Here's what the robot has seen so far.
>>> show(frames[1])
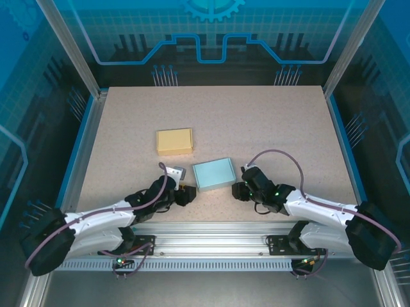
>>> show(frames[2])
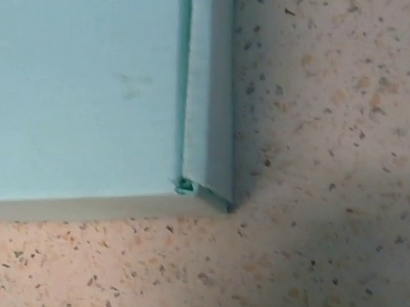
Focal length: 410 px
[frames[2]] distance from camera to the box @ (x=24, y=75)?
Approximately 0.121 m.
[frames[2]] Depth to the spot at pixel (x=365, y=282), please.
Approximately 0.121 m.
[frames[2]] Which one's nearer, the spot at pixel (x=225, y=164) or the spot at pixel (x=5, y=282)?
The spot at pixel (x=225, y=164).
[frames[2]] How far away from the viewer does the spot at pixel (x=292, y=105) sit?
Approximately 0.141 m.
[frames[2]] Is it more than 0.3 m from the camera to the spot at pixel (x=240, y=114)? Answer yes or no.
No.
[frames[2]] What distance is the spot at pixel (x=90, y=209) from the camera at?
Approximately 0.127 m.
